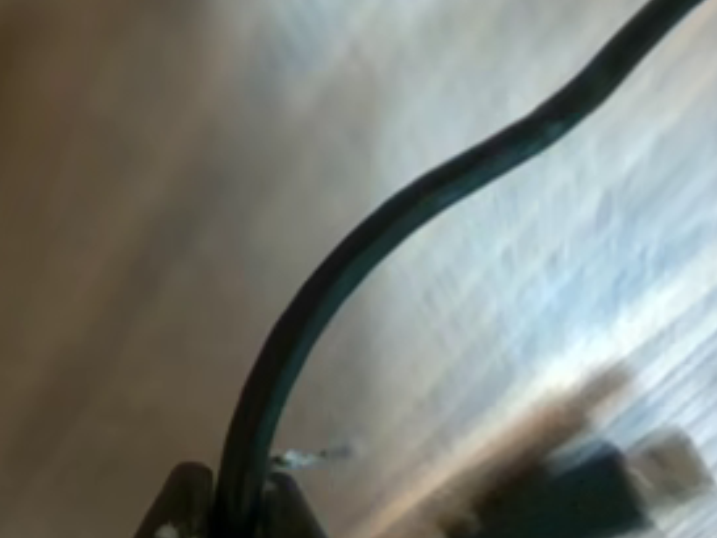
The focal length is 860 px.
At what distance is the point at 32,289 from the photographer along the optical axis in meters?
0.13

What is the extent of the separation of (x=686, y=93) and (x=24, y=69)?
0.10m

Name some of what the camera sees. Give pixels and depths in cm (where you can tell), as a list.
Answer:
- thin black cable (508, 153)
- USB plug (592, 497): 17.7 cm

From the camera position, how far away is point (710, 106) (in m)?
0.14

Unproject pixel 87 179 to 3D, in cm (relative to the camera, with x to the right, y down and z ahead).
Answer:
(-4.1, -1.3, 12.3)

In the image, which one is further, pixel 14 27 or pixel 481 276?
pixel 481 276

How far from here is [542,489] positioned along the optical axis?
0.17m

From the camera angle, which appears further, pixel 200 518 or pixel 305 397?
pixel 305 397

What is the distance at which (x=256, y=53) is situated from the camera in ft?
0.40

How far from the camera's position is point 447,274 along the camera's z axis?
146mm

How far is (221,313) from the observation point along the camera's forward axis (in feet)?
0.46

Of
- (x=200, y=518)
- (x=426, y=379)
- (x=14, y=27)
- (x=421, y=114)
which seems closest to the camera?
(x=200, y=518)

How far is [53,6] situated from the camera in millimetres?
111

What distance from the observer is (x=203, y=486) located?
0.09m

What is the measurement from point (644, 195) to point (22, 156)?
3.95 inches

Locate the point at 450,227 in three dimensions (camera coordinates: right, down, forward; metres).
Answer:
(0.014, -0.007, 0.142)

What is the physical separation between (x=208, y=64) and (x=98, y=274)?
3.8 centimetres
